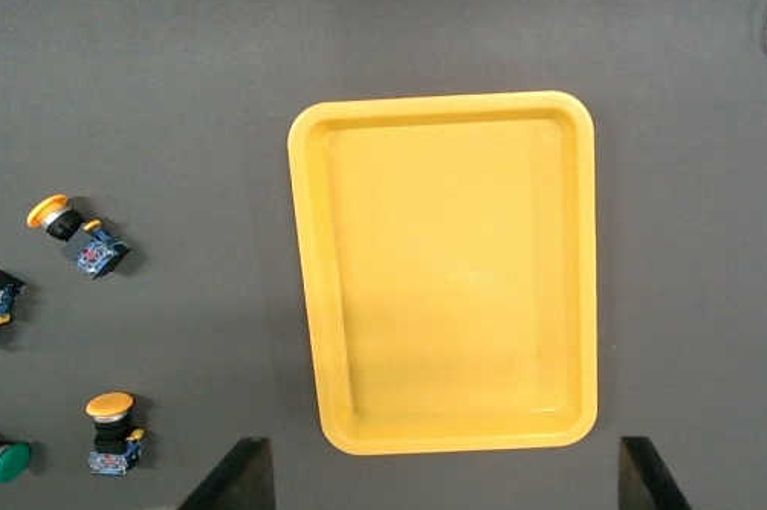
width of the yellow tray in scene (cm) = 26.2
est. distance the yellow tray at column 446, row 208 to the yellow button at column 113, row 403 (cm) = 38.4
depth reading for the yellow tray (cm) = 54.9
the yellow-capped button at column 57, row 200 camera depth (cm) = 53.7
